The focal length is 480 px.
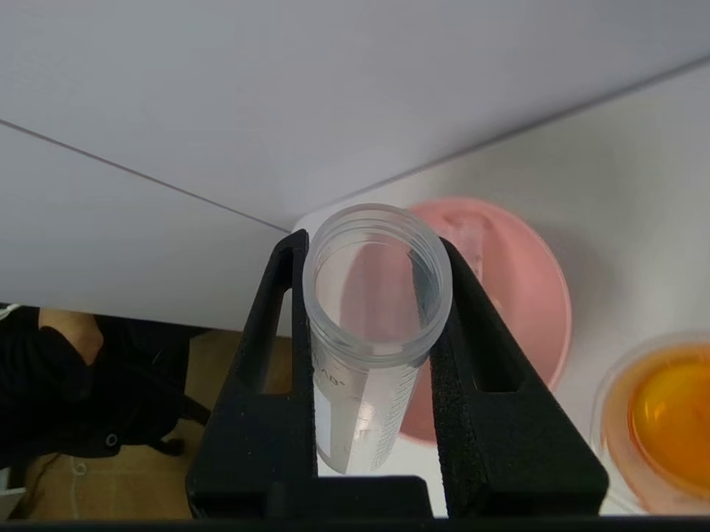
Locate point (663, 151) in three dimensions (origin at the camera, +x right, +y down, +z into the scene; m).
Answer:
(0.193, -0.072, 0.310)

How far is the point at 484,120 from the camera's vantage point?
1.131ft

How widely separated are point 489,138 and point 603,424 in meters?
0.21

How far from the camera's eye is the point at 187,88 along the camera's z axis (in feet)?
0.89

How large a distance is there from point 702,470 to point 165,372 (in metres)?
0.89

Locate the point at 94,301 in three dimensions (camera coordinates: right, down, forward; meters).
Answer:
(-0.371, 0.051, 0.654)

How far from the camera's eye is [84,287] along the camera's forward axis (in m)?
0.58

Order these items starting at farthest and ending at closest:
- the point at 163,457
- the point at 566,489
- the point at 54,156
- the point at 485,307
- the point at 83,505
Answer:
the point at 83,505, the point at 163,457, the point at 54,156, the point at 485,307, the point at 566,489

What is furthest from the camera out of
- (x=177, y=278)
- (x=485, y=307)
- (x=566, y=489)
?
(x=177, y=278)

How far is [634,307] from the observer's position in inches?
11.93

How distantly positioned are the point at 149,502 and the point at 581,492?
1.97 metres

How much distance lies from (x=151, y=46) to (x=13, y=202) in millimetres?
218

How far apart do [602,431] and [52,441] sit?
0.88 metres

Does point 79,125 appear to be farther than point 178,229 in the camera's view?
No

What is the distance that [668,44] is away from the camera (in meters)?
0.29

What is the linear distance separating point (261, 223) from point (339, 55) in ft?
0.76

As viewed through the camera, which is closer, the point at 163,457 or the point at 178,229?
the point at 178,229

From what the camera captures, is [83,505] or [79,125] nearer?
[79,125]

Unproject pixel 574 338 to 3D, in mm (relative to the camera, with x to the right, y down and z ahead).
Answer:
(143, 48, 320)

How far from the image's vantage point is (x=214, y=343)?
1.62 m

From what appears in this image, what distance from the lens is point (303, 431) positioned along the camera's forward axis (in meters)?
0.07

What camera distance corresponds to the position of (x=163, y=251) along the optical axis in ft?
1.65

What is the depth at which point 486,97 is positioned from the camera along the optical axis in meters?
0.32
